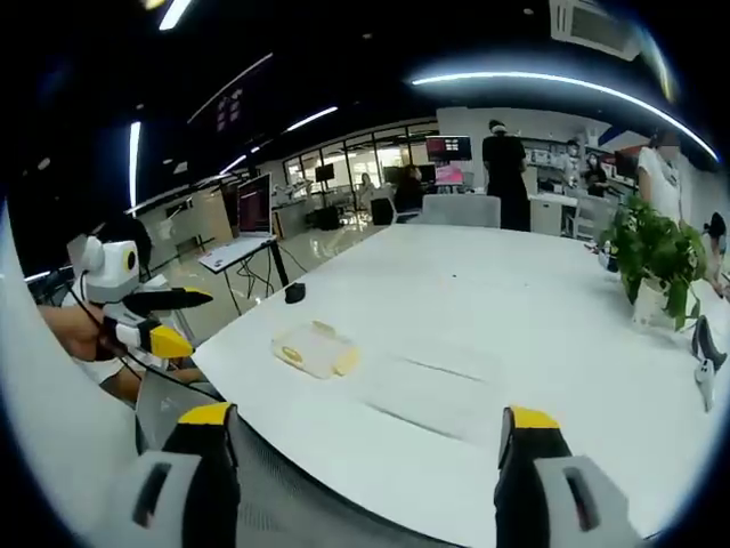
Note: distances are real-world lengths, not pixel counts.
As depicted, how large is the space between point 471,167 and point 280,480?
17.019ft

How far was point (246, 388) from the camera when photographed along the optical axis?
384 millimetres

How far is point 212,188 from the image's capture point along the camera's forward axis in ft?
16.003

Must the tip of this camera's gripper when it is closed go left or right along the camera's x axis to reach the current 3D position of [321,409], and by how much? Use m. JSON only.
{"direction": "left", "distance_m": 0.081}

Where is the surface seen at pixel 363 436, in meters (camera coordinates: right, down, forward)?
(-0.004, 0.197, 0.284)

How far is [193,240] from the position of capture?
476.8 centimetres

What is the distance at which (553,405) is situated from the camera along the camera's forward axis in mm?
243

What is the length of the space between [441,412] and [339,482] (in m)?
0.168

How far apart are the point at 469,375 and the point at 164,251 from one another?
6465 mm

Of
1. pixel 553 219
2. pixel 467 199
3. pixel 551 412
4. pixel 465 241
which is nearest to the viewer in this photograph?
pixel 551 412

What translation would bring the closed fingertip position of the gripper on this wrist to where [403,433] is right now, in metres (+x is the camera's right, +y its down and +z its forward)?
(0.038, 0.134, 0.151)

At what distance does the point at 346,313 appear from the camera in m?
0.573

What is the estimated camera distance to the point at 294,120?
3.980 meters

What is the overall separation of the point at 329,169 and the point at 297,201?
1.064m

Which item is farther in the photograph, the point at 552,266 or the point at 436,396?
the point at 552,266

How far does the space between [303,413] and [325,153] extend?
6.413 metres

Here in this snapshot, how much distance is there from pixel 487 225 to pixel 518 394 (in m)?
1.029

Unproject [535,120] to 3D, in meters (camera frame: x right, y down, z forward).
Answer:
(3.288, -3.326, 2.887)

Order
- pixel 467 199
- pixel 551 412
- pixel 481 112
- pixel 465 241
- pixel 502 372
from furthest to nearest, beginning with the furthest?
pixel 481 112 → pixel 467 199 → pixel 465 241 → pixel 502 372 → pixel 551 412

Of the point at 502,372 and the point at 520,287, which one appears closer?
the point at 502,372

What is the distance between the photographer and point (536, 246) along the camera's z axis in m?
0.785

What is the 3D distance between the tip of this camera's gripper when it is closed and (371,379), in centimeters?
26.5

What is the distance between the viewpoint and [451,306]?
20.72 inches

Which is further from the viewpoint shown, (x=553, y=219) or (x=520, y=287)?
(x=553, y=219)

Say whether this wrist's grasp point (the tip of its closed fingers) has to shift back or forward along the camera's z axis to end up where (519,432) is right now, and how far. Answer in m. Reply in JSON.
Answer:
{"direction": "back", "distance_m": 0.062}

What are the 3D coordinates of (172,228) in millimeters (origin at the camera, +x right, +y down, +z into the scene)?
(-4722, -1527, 4323)

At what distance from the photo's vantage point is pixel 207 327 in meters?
2.073
